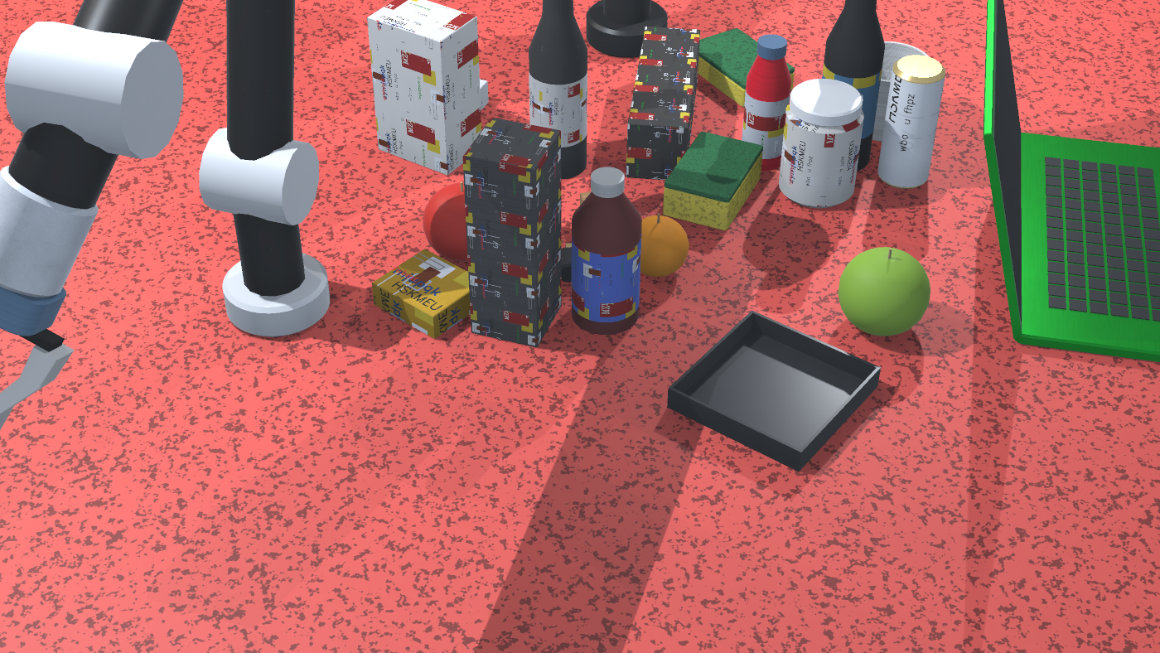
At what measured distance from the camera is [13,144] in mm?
1762

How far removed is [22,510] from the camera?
1.334 m

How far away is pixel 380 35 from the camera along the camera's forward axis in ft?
5.445

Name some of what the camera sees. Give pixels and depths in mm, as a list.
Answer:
- bottle [767,99]: 1674 mm

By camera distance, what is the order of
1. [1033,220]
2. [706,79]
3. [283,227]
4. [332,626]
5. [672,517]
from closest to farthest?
[332,626] < [672,517] < [283,227] < [1033,220] < [706,79]

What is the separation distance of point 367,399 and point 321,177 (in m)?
0.362

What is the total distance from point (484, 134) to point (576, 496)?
326 mm

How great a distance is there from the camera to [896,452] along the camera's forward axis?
1393mm

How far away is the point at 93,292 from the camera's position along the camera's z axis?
1.560 meters

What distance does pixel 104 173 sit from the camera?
102.7cm

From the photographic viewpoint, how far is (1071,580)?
4.199 ft

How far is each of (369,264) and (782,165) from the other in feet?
1.429

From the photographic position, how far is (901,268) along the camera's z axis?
4.828 ft

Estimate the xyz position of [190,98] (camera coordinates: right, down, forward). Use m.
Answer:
(-0.442, -0.259, 1.839)

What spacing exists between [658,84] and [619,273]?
34.3cm

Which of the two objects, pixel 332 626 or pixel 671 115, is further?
pixel 671 115

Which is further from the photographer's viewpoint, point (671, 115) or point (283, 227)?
point (671, 115)

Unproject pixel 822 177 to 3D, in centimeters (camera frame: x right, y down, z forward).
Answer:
(24.6, -15.1, 164.5)
